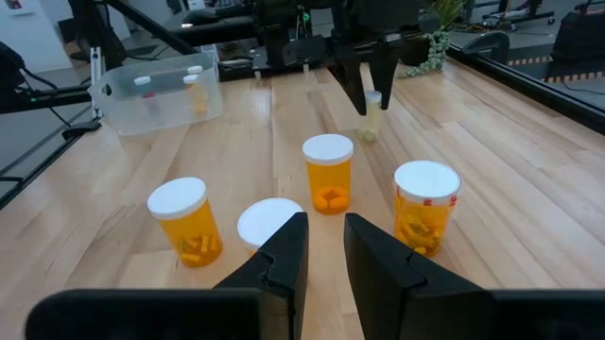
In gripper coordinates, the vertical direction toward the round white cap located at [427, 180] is down.
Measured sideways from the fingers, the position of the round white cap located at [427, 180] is 8.2 centimetres right.
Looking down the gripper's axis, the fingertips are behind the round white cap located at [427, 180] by 10.7 centimetres.
